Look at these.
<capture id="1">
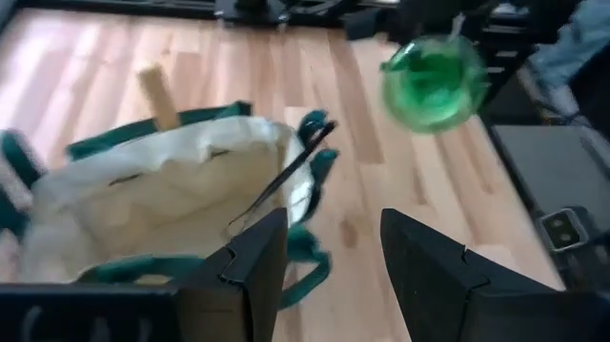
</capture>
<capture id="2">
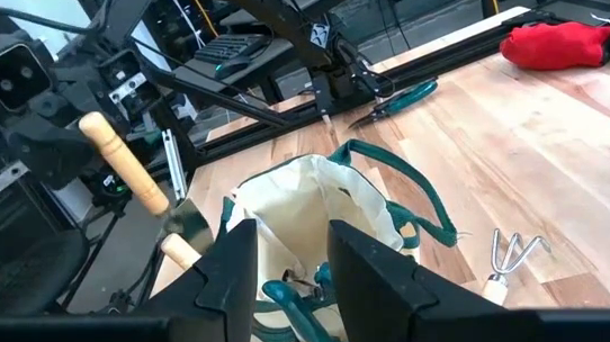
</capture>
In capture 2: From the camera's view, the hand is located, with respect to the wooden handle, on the right.
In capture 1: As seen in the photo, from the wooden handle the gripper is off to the right.
